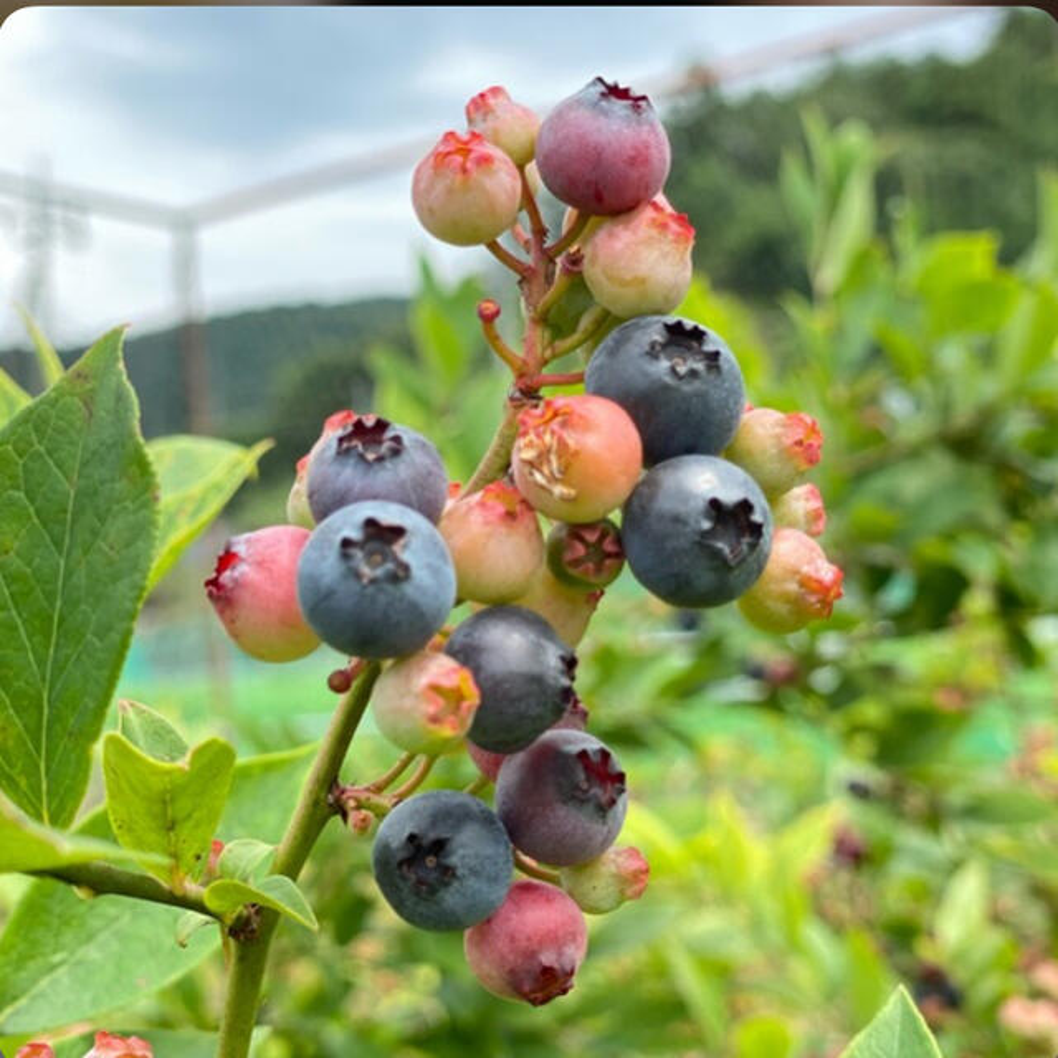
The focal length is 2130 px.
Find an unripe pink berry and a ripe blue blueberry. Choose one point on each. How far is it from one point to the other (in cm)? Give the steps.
Unripe pink berry: pixel (263, 594), depth ≈ 21.5 cm
Ripe blue blueberry: pixel (376, 581), depth ≈ 19.8 cm
Difference in the image plane ≈ 1.3 cm
Depth difference = 21.5 − 19.8 = 1.7 cm
Distance = √(difference in the image plane² + depth difference²) = √(1.3² + 1.7²) = 2.1 cm
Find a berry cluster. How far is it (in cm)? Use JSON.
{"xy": [538, 536], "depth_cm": 21.0}
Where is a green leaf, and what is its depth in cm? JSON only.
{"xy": [195, 488], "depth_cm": 27.2}
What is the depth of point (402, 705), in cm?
20.1
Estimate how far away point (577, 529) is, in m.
0.22
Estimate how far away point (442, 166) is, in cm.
22.9
